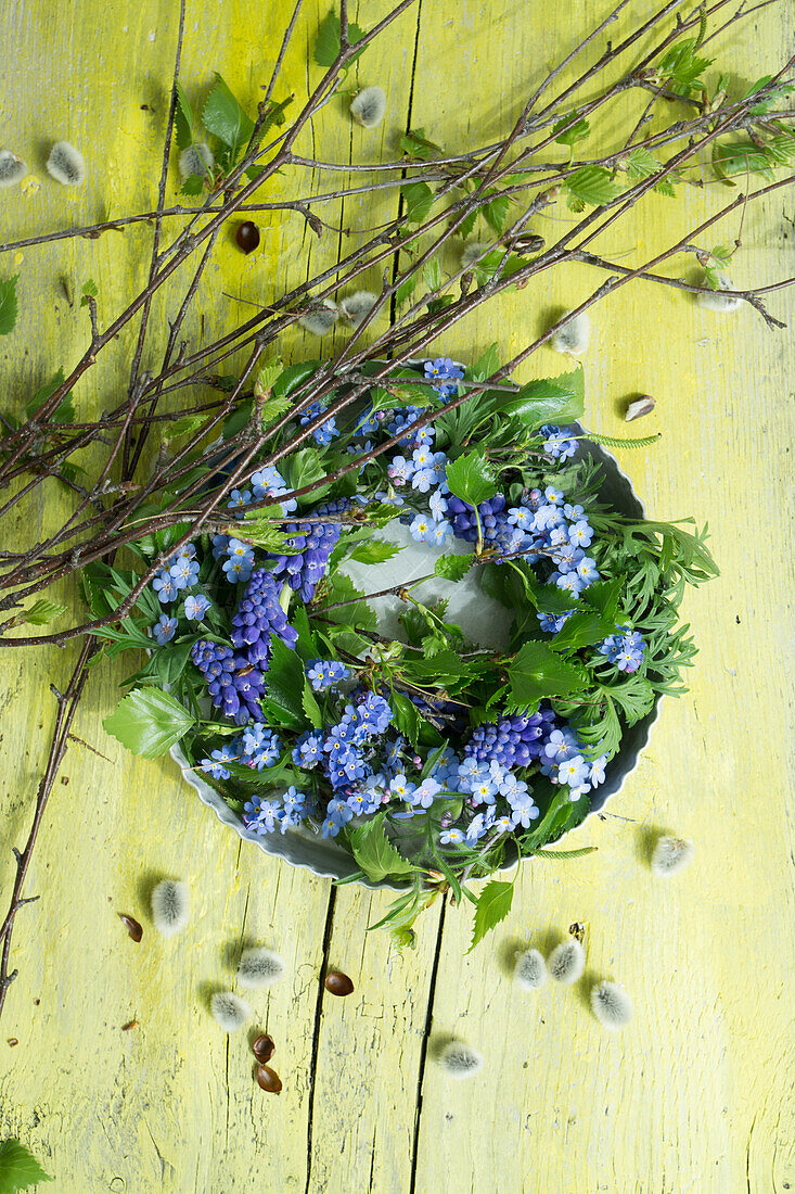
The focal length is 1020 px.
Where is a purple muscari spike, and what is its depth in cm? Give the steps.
Position in the image: (260, 619)
Edges: (258, 664), (264, 569)
Size in the image = √((264 - 258)² + (664 - 569)²) = 95 px
Real size ≈ 4.3 cm
Depth = focal length · real size / size in the image = 1020 · 4.3 / 95 = 46.2 cm
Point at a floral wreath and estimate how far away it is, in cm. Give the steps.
Position in the image: (420, 693)
Edges: (110, 731), (702, 540)
Size in the image = √((702 - 110)² + (731 - 540)²) = 622 px
Real size ≈ 28.7 cm
Depth = focal length · real size / size in the image = 1020 · 28.7 / 622 = 47.1 cm
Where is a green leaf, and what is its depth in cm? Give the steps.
Position in the image: (149, 721)
Edges: (103, 724), (193, 720)
Size in the image = √((193 - 103)² + (724 - 720)²) = 90 px
Real size ≈ 4.0 cm
Depth = focal length · real size / size in the image = 1020 · 4.0 / 90 = 45.3 cm
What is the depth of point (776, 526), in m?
0.562
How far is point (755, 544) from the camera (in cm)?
56.1
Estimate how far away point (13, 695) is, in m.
0.546
